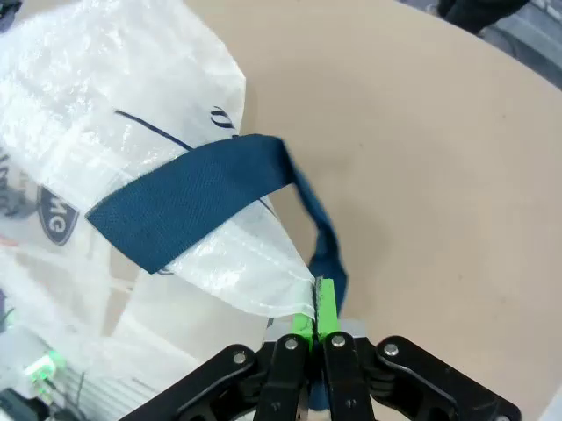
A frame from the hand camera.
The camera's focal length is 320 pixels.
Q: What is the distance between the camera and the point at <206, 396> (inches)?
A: 3.2
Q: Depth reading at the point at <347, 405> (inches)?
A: 2.8
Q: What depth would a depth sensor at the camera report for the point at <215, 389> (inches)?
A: 3.3
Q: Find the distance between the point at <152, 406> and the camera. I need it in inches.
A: 2.8
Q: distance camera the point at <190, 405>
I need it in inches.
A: 2.9
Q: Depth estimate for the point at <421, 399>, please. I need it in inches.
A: 3.1
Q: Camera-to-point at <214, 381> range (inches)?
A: 3.3
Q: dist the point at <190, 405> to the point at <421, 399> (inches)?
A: 2.7
